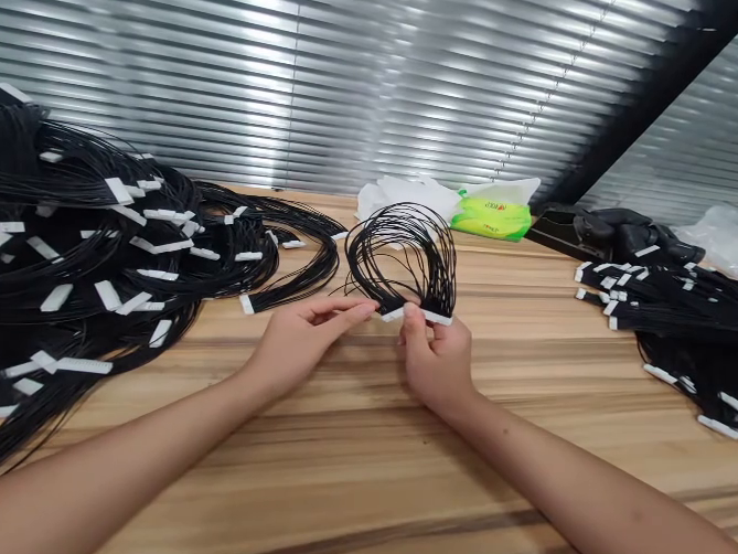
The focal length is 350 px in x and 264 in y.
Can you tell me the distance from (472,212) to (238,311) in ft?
1.318

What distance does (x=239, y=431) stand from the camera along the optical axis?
0.286 m

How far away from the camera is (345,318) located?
0.291 meters

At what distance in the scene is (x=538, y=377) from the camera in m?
0.382

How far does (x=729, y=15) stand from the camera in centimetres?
37.6

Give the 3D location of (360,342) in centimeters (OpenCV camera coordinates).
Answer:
(-0.8, 8.6, 36.8)

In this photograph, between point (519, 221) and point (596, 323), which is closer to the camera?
point (596, 323)

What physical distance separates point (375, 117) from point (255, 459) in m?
0.552

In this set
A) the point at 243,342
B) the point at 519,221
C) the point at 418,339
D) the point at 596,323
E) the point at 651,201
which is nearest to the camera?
the point at 418,339

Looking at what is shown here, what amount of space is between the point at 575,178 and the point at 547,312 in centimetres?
39.3

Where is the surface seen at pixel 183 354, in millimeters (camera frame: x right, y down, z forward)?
(-163, 88, 329)

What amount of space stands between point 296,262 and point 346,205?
171mm

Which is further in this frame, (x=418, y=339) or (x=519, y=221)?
(x=519, y=221)

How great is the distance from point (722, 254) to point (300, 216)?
0.861 meters

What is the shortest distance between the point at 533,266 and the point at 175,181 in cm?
52.5

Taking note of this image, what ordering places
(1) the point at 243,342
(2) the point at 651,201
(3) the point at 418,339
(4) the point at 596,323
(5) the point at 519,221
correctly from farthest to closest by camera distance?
(2) the point at 651,201
(5) the point at 519,221
(4) the point at 596,323
(1) the point at 243,342
(3) the point at 418,339

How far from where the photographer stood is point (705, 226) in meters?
0.712

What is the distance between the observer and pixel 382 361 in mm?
355

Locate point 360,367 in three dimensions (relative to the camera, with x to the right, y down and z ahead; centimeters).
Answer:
(-0.7, 11.2, 34.6)

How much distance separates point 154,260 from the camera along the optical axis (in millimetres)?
327

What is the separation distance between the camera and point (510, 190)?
53.6cm

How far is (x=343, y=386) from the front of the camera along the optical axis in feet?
1.082
